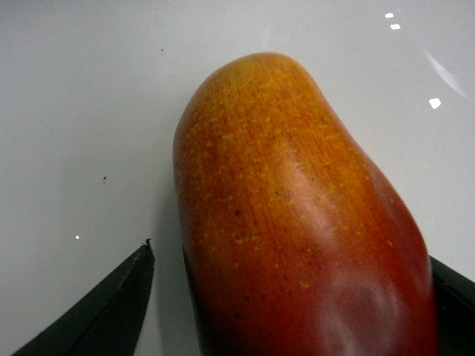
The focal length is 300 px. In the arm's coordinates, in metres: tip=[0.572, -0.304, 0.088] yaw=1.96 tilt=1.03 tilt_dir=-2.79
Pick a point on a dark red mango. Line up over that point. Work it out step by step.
Dark red mango: pixel (297, 231)
Where the gripper would land: (271, 252)
Offset right in the image ≈ 0.000 m
Offset up in the image ≈ -0.007 m (as if seen from straight overhead; perspective puts the point's pixel above the landing spot)
Image right, in the arm's axes = (cos(yaw), sin(yaw)) = (cos(1.96), sin(1.96)) = (-0.379, 0.925)
Image up, in the arm's axes = (-sin(yaw), cos(yaw)) = (-0.925, -0.379)
Move = offset right × image right + offset up × image up = 0.000 × (-0.379, 0.925) + (-0.007) × (-0.925, -0.379) = (0.006, 0.003) m
Goal = tip + move = (0.572, -0.304) + (0.006, 0.003) = (0.578, -0.301) m
Distance to move = √(0.006² + 0.003²) = 0.007 m
Lined up before the move (within 0.02 m)? 0.007 < 0.02, so yes
